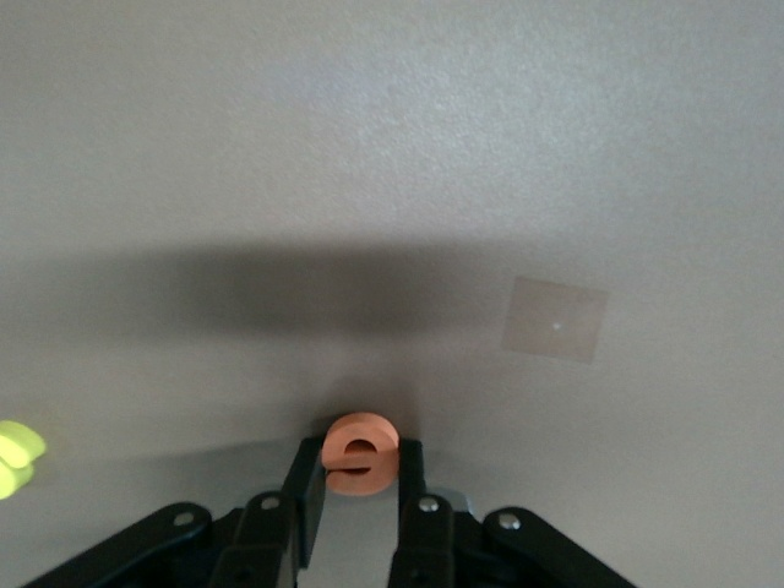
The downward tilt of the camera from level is 80 deg.
